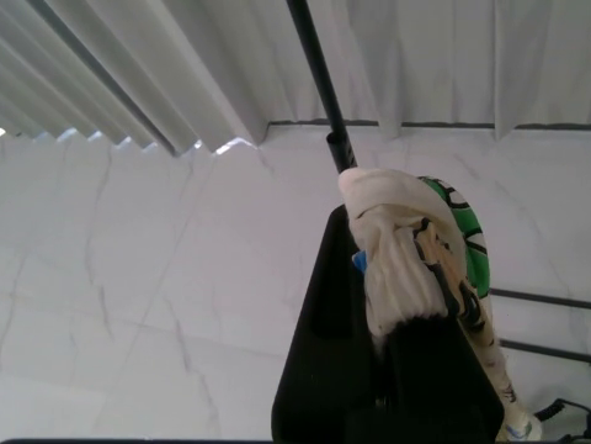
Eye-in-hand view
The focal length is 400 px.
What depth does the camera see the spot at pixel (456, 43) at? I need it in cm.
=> 118.8
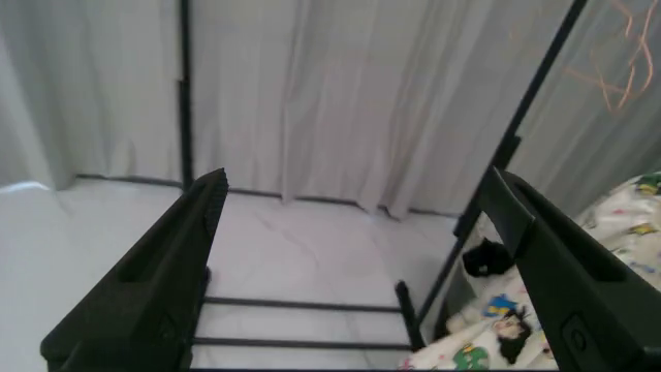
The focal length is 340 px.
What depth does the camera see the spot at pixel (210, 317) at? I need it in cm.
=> 103.9
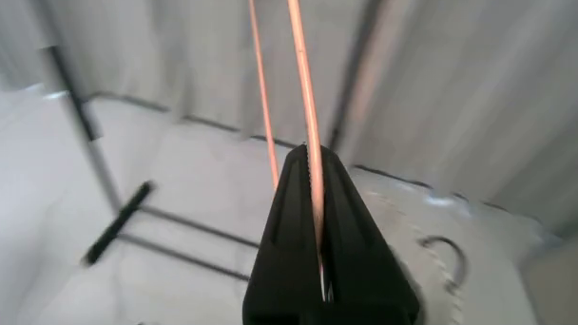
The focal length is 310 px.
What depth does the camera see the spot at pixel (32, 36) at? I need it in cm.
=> 145.9
